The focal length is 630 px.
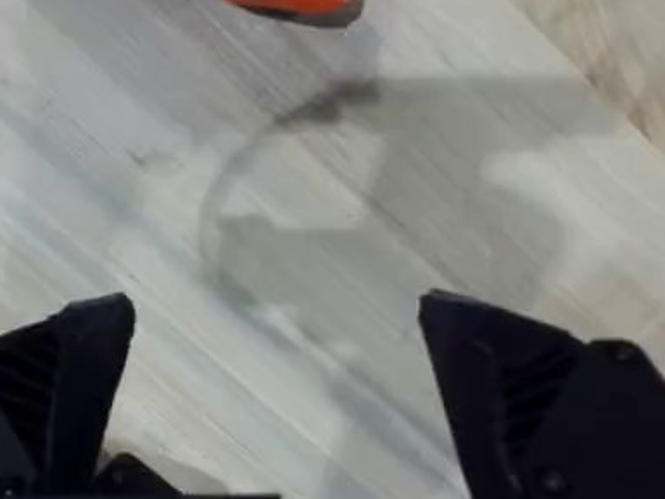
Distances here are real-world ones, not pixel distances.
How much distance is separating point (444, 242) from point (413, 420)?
0.408ft

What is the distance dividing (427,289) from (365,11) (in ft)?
0.56

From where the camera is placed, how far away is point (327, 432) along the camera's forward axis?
0.43 meters

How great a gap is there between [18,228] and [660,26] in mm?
400

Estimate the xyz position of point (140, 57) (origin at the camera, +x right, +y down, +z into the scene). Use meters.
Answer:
(-0.114, -0.115, 0.371)

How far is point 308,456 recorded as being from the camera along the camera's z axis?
1.437 ft

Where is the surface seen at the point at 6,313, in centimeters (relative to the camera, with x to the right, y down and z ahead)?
(-22.2, 4.4, 41.2)

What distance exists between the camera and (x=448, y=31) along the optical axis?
36.8 centimetres

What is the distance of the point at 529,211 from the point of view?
394 millimetres

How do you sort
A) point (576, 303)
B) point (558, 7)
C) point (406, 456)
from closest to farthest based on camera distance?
point (558, 7) → point (576, 303) → point (406, 456)

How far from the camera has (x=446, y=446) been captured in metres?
0.43

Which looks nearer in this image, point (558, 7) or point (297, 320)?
point (558, 7)

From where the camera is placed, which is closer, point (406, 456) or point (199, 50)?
point (199, 50)

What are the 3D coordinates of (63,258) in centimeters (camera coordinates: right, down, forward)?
(-17.7, 0.6, 40.2)

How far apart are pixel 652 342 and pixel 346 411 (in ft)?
0.65

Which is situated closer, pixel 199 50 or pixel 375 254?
pixel 199 50

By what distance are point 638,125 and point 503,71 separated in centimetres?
8.3

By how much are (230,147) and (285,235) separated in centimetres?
6.4

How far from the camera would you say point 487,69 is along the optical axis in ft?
1.23

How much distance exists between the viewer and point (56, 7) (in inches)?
14.29

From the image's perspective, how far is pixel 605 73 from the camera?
1.227 feet

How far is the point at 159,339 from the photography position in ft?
1.37

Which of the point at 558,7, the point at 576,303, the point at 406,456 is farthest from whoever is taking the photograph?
the point at 406,456
